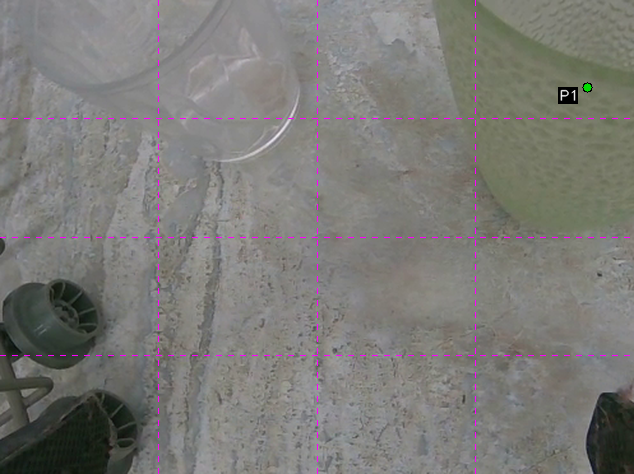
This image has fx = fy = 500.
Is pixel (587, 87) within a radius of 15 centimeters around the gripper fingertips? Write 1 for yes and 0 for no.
1

